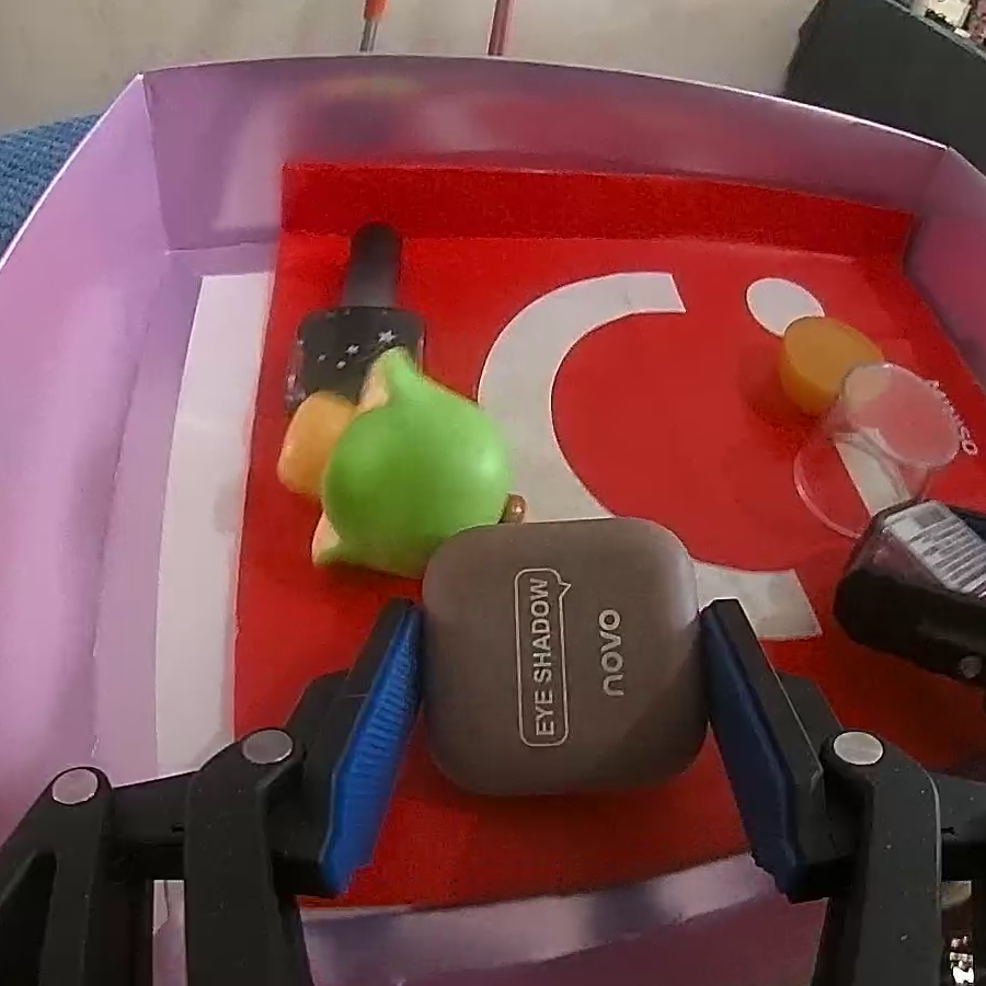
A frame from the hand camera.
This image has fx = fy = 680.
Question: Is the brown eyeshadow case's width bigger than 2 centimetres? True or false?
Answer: true

